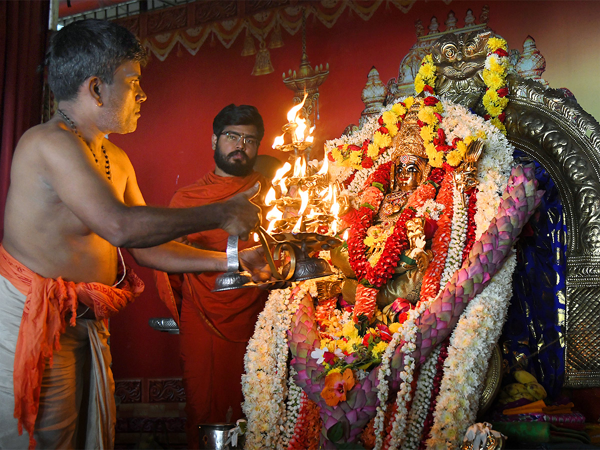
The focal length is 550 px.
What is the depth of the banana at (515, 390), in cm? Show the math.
Endpoints: (505, 391), (525, 386)
Real size ≈ 11.9 cm
Size in pixels = √((525 − 505)² + (391 − 386)²) = 21 px
Depth = focal length × real size ÷ size in pixels = 550 × 11.9 ÷ 21 = 311.7 cm
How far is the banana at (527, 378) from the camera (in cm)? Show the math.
Endpoints: (514, 372), (537, 382)
Real size ≈ 14.8 cm
Size in pixels = √((537 − 514)² + (382 − 372)²) = 25 px
Depth = focal length × real size ÷ size in pixels = 550 × 14.8 ÷ 25 = 325.6 cm
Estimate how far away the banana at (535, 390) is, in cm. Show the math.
Endpoints: (529, 382), (543, 398)
Real size ≈ 12.3 cm
Size in pixels = √((543 − 529)² + (398 − 382)²) = 21 px
Depth = focal length × real size ÷ size in pixels = 550 × 12.3 ÷ 21 = 322.1 cm
